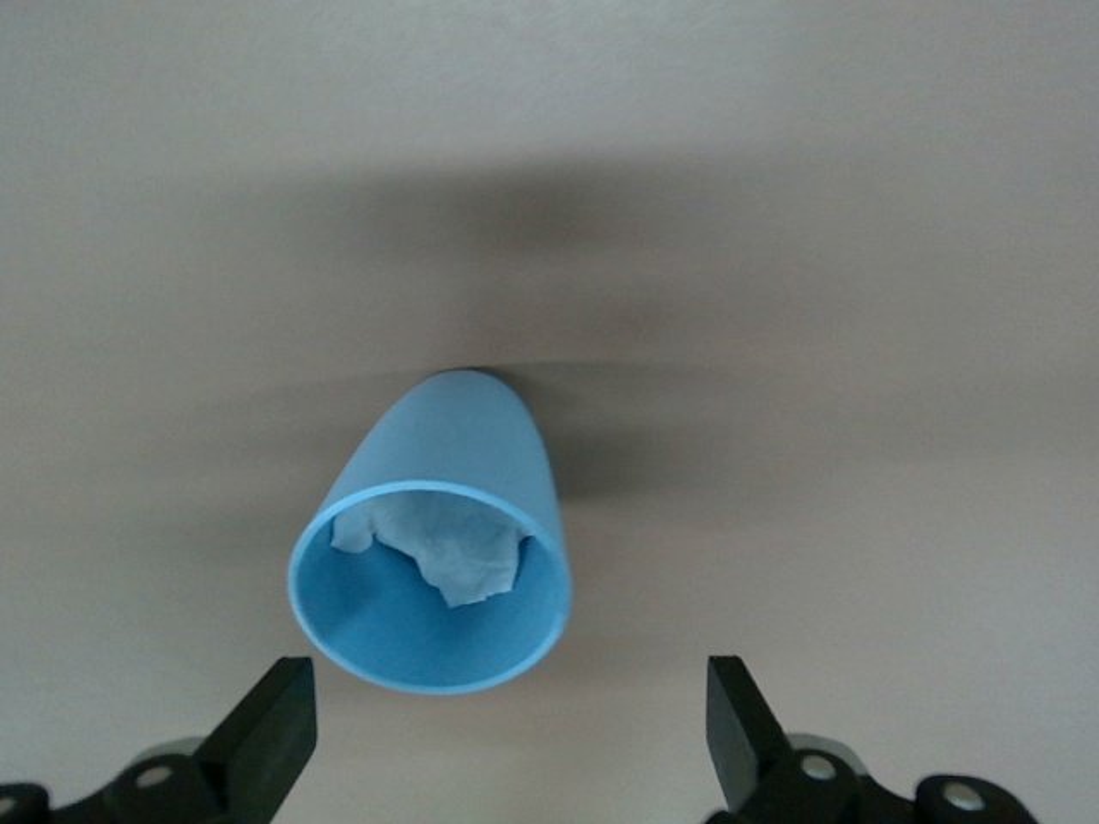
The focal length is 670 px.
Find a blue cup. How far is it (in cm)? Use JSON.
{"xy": [459, 436], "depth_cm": 19.9}
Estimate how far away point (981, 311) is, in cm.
26.1
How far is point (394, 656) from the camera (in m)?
0.210
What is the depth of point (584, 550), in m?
0.308
